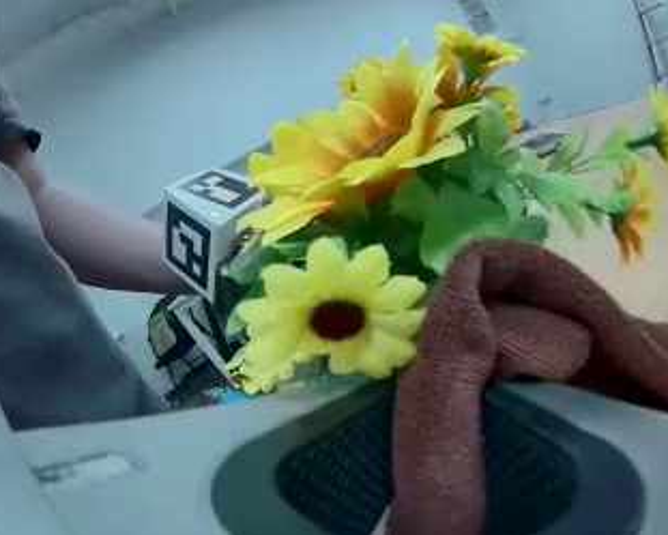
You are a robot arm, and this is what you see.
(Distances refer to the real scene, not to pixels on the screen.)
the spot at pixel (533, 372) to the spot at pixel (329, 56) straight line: 353 centimeters
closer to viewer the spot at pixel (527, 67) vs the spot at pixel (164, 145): the spot at pixel (164, 145)
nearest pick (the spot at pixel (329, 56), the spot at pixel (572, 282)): the spot at pixel (572, 282)
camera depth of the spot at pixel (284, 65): 285 centimeters
